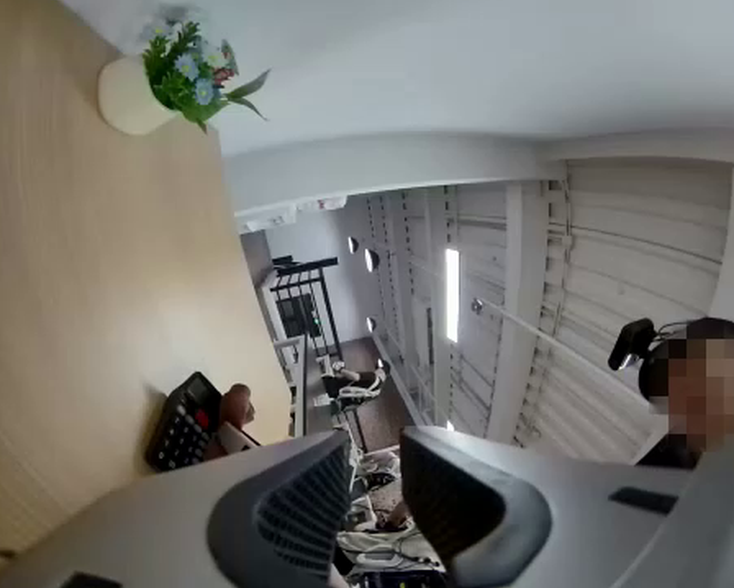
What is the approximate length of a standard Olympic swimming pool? A standard Olympic swimming pool is 50 metres long.
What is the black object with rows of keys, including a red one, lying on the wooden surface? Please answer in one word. Calculator
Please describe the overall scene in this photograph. The photograph shows an indoor workspace seen sideways through a wide-angle lens, with two dark gripper fingers at the lower edge. A light wooden surface on the left holds a potted plant with blue flowers and a dark device with keys. In the background are a white ceiling with beams and lights, some cluttered equipment, and a person at the right whose face is pixelated.
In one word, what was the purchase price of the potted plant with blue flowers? Unknown
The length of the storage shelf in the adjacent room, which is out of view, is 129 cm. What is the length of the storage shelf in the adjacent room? It is 129 cm.
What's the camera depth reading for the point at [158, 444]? 8.2 in
